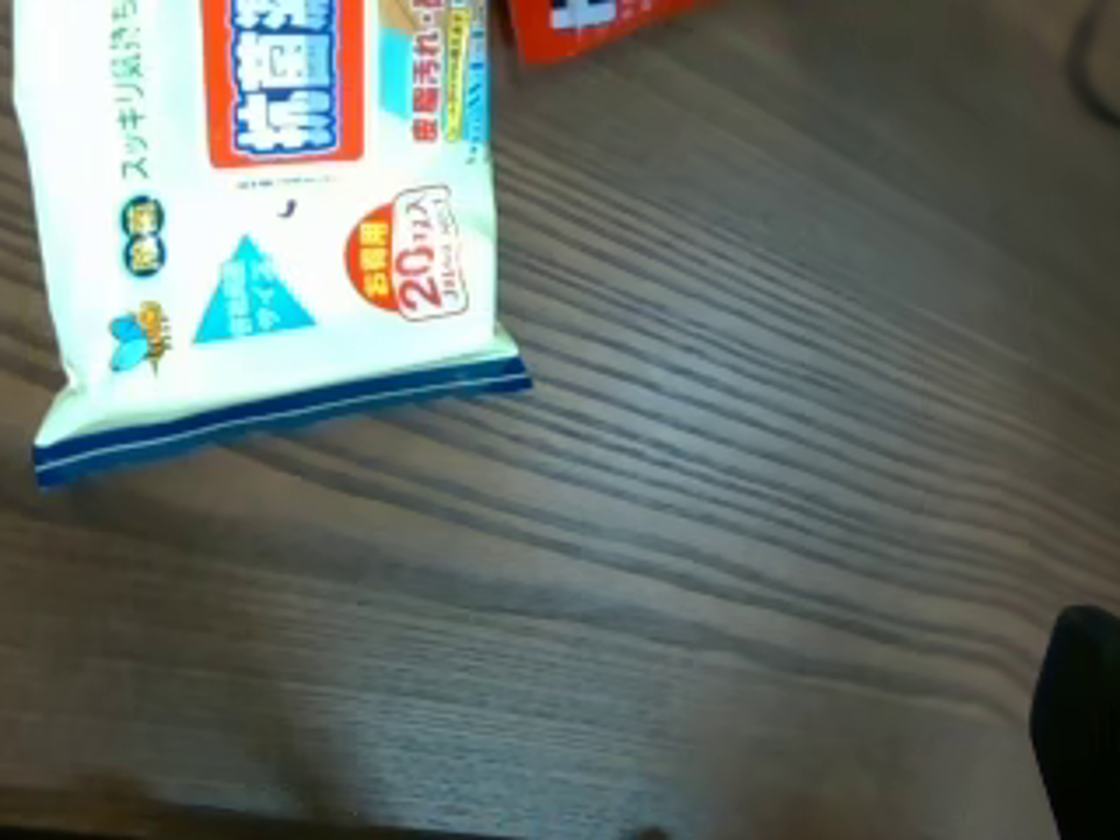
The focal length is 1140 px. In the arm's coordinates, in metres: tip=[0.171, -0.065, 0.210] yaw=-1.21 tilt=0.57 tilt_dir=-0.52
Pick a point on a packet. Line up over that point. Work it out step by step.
Packet: at (253, 103)
Where the gripper would land: (95, 326)
Error right in the image ≈ 0.039 m
Error up in the image ≈ 0.055 m
Image right, in the arm's axes = (cos(yaw), sin(yaw)) = (cos(-1.21), sin(-1.21)) = (0.353, -0.936)
Image up, in the arm's axes = (-sin(yaw), cos(yaw)) = (0.936, 0.353)
Move = error right · image right + error up · image up = 0.039 · (0.353, -0.936) + 0.055 · (0.936, 0.353) = (0.065, -0.017) m
Target = tip + move = (0.171, -0.065) + (0.065, -0.017) = (0.236, -0.082) m
Distance to move = √(0.065² + (-0.017)²) = 0.067 m
Lined up before the move (within 0.02 m)? 0.067 ≥ 0.02, so no
